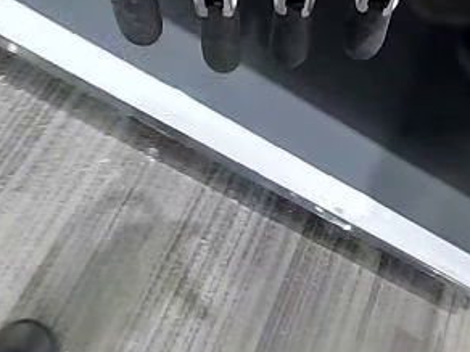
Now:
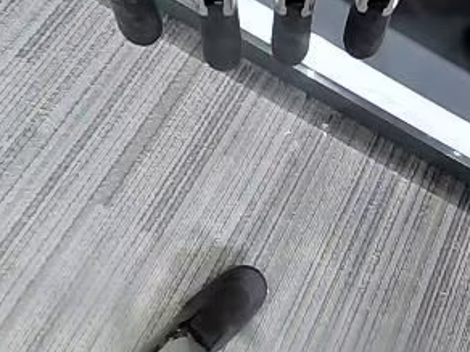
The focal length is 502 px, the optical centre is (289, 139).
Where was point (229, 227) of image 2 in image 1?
[22, 280]
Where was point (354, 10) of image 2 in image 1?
on the gripper
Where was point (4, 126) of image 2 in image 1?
out of view
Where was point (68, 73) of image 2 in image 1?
out of view
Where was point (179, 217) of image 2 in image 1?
out of view
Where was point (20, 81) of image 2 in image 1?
out of view
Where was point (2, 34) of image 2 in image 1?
out of view
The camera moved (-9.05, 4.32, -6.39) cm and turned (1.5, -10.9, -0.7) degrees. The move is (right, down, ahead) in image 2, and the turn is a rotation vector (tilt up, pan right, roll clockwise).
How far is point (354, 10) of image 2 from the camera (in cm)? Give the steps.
In image 1: it moves with the camera, so can't triangulate
Depth by eye ~ 16.9 cm
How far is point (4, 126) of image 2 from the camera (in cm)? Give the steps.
In image 1: out of view, so can't triangulate
Depth by eye ~ 56.2 cm
